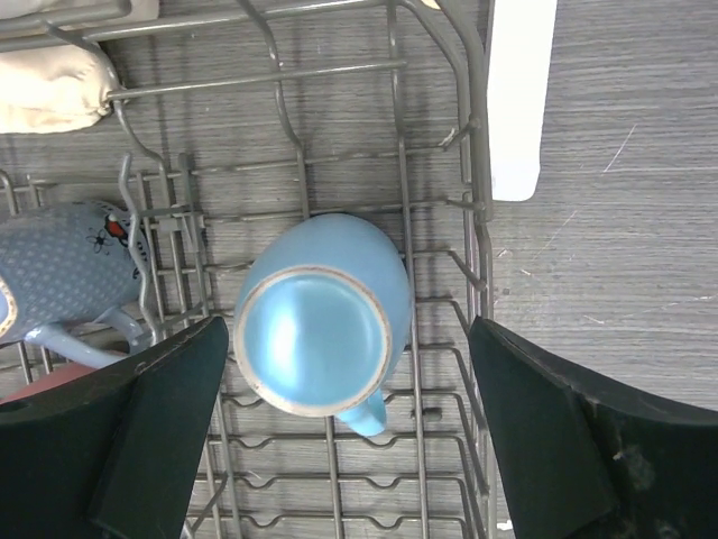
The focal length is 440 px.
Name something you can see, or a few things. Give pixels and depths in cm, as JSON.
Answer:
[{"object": "glossy blue mug", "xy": [314, 326], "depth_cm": 15.5}]

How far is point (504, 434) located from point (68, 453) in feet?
0.32

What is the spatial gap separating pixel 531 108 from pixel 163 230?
0.21 meters

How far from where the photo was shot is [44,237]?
0.20 m

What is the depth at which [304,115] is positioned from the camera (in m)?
0.25

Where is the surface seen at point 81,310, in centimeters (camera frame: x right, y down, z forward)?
(-13.6, 1.8, 21.9)

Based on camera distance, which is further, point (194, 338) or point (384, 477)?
point (384, 477)

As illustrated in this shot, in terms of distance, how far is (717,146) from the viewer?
229 mm

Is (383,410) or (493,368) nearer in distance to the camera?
(493,368)

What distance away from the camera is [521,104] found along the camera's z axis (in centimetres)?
21.8

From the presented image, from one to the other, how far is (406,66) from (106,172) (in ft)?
0.62

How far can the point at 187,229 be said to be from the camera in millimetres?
258

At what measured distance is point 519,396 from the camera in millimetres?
103

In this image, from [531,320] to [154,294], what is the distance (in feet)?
0.76

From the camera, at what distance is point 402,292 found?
179 mm

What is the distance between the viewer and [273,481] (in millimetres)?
289

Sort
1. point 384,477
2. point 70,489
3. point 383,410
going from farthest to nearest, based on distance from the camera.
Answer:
point 384,477 > point 383,410 > point 70,489

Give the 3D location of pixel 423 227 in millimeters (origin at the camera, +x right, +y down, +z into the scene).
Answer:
(40, -27, 253)
